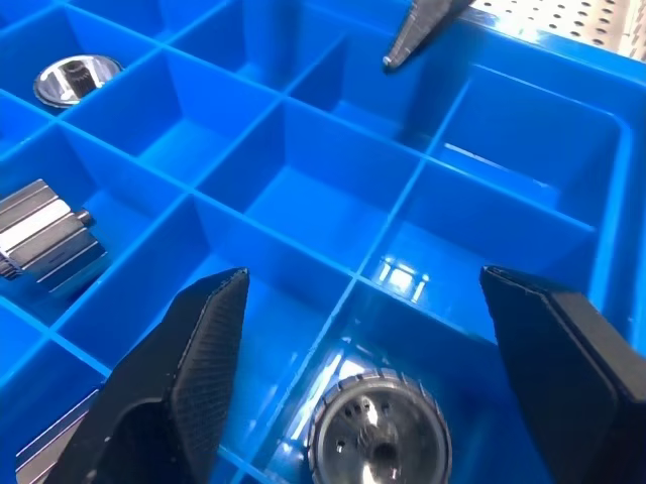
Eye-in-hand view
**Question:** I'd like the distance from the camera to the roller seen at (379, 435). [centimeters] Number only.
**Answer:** 10.0

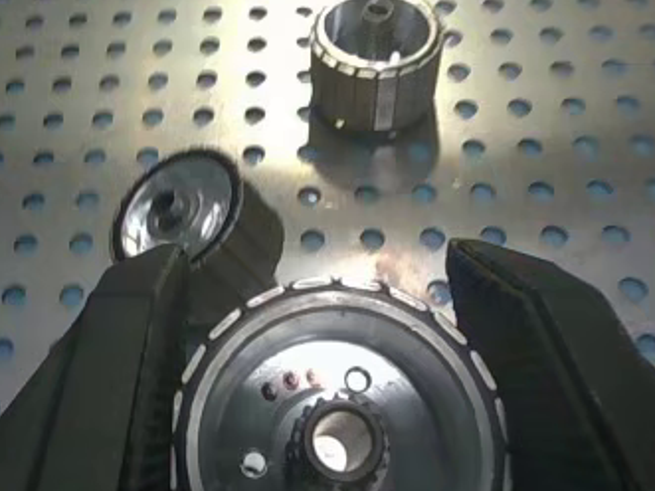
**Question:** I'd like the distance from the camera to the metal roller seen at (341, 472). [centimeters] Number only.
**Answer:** 8.4

